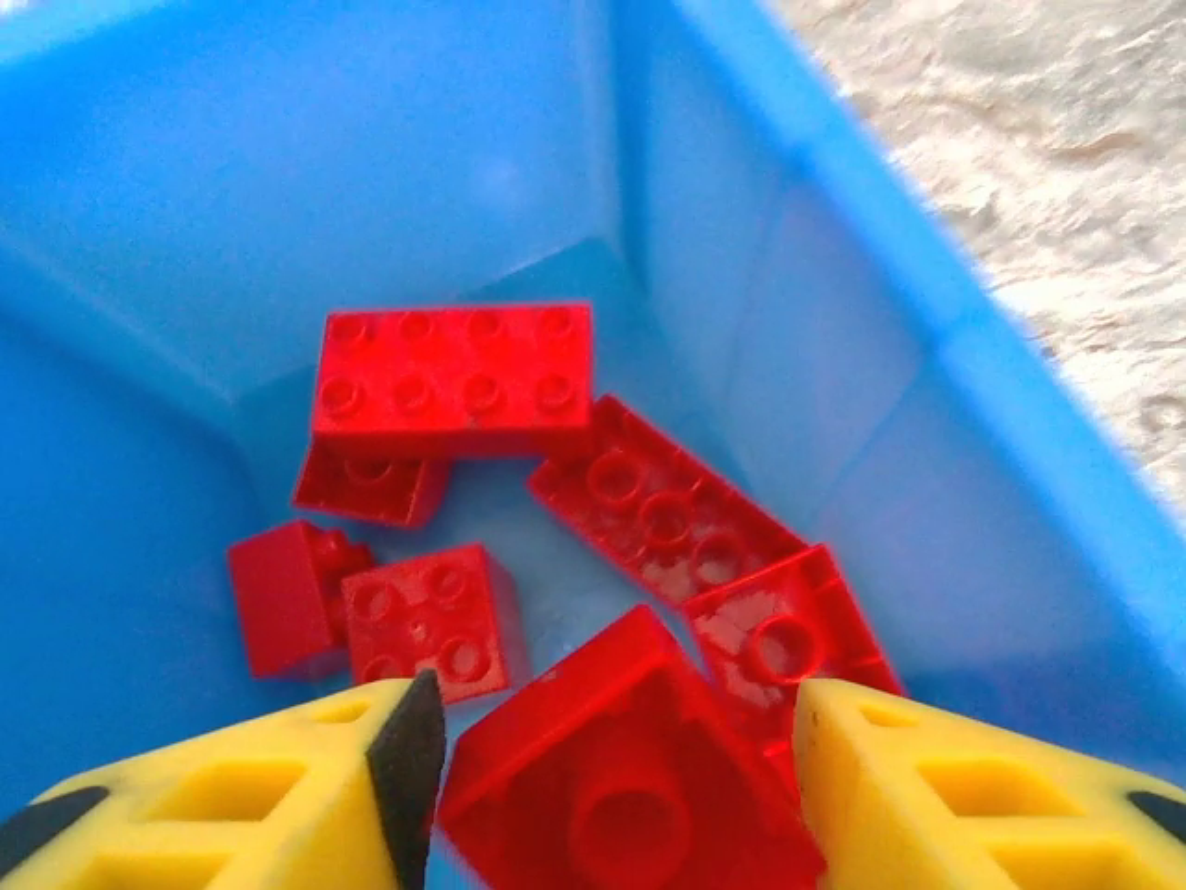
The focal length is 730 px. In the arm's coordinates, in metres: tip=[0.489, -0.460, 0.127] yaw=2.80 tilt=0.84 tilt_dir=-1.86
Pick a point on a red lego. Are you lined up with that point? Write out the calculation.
Red lego: at (630, 770)
Going straight down, the gripper lands at: (612, 719)
Offset right in the image ≈ 0.002 m
Offset up in the image ≈ -0.006 m
Image right, in the arm's axes = (cos(yaw), sin(yaw)) = (cos(2.80), sin(2.80)) = (-0.942, 0.335)
Image up, in the arm's axes = (-sin(yaw), cos(yaw)) = (-0.335, -0.942)
Move = offset right × image right + offset up × image up = 0.002 × (-0.942, 0.335) + (-0.006) × (-0.335, -0.942) = (0.000, 0.006) m
Goal = tip + move = (0.489, -0.460) + (0.000, 0.006) = (0.489, -0.454) m
Length of the move = √(0.000² + 0.006²) = 0.006 m
Lined up (within 0.02 m)? 0.006 < 0.02, so yes
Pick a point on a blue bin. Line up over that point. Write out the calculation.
Blue bin: at (834, 314)
Going straight down, the gripper lands at: (612, 719)
Offset right in the image ≈ 0.035 m
Offset up in the image ≈ 0.060 m
Image right, in the arm's axes = (cos(yaw), sin(yaw)) = (cos(2.80), sin(2.80)) = (-0.942, 0.335)
Image up, in the arm's axes = (-sin(yaw), cos(yaw)) = (-0.335, -0.942)
Move = offset right × image right + offset up × image up = 0.035 × (-0.942, 0.335) + 0.060 × (-0.335, -0.942) = (-0.053, -0.045) m
Goal = tip + move = (0.489, -0.460) + (-0.053, -0.045) = (0.436, -0.505) m
Length of the move = √((-0.053)² + (-0.045)²) = 0.070 m
Lined up before moving (within 0.02 m)? 0.070 ≥ 0.02, so no
